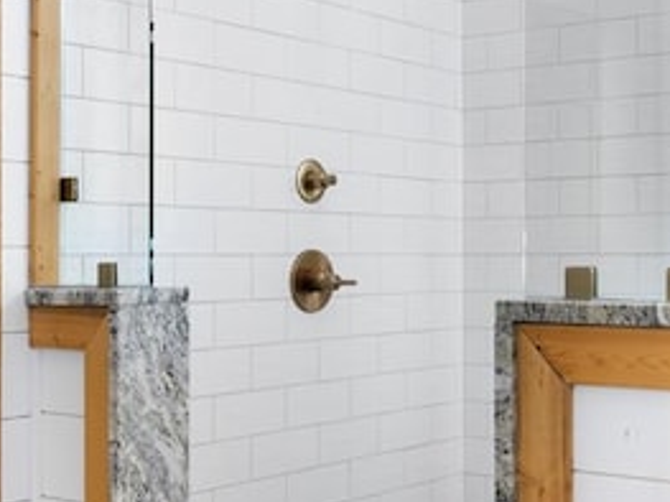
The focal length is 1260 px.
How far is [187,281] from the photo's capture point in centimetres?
301

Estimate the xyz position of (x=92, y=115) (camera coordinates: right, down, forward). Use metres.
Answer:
(-0.47, -0.27, 2.57)

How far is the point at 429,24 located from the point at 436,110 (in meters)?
0.26

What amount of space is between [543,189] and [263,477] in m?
1.37

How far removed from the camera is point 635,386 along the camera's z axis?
1752 millimetres

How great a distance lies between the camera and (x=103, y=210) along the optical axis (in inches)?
101

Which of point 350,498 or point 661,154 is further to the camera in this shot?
point 350,498

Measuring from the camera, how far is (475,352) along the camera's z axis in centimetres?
383

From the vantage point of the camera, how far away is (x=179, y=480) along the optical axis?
2.51 meters

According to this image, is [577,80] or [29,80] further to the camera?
[29,80]

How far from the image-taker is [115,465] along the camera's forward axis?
237 centimetres

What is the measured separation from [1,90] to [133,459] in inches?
29.4

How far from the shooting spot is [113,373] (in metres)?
2.36

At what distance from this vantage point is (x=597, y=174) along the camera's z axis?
1.99 meters

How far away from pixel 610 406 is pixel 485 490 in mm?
2082

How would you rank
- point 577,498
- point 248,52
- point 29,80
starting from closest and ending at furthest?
1. point 577,498
2. point 29,80
3. point 248,52

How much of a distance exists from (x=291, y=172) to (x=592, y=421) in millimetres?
1639

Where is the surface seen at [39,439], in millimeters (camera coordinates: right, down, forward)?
(-571, 368, 2531)

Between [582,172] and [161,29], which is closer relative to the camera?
[582,172]

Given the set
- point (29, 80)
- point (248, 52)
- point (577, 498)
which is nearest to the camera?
point (577, 498)

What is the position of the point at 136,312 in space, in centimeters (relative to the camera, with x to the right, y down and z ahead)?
(-37, 11, 240)

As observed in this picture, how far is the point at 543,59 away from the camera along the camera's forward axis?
2160mm

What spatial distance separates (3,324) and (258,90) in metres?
1.01
